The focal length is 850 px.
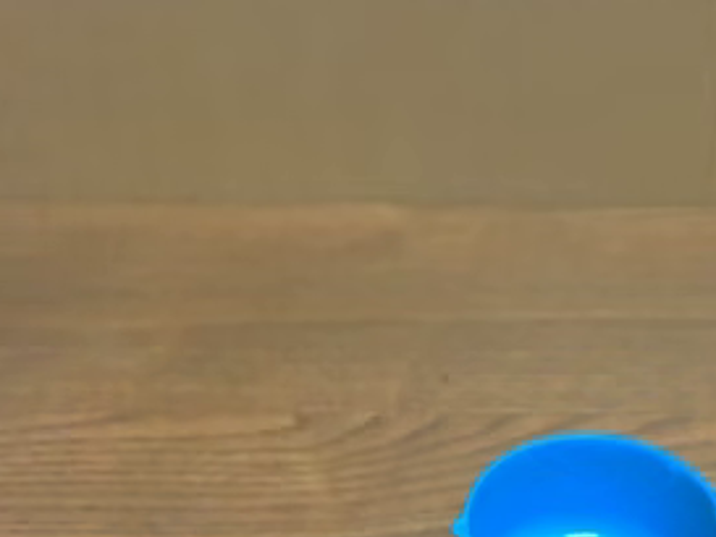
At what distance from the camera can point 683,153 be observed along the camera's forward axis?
1.894 ft

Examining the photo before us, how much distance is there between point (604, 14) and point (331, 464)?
13.75 inches

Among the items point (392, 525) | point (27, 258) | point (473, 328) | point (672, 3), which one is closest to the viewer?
point (392, 525)

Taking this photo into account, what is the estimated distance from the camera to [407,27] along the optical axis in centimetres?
57.0

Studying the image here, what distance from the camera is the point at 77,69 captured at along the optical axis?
618mm

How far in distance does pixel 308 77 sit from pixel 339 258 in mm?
130

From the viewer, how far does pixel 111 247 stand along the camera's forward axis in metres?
0.587

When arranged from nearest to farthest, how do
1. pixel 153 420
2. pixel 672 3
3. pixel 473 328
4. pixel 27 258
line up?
pixel 153 420
pixel 473 328
pixel 672 3
pixel 27 258

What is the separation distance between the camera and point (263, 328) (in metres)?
0.480

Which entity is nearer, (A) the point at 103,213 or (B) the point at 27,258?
(B) the point at 27,258

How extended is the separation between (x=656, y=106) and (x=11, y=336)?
41.8 cm

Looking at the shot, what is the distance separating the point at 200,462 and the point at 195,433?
0.073 feet

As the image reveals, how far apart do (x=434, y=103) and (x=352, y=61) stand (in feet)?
0.196

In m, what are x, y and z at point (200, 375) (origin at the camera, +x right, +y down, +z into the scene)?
(-0.075, 0.054, 0.445)

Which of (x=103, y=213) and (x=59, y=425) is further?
(x=103, y=213)

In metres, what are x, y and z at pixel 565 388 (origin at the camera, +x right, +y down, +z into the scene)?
(0.101, 0.059, 0.407)

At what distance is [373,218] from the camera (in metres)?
0.605

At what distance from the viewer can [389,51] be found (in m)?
0.578

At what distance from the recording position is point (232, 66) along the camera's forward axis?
23.58 inches

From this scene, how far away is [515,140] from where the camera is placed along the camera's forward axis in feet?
1.945

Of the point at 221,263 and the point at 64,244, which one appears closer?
the point at 221,263

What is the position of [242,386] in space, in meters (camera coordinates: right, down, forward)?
(-0.054, 0.058, 0.432)

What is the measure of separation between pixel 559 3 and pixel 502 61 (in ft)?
0.174
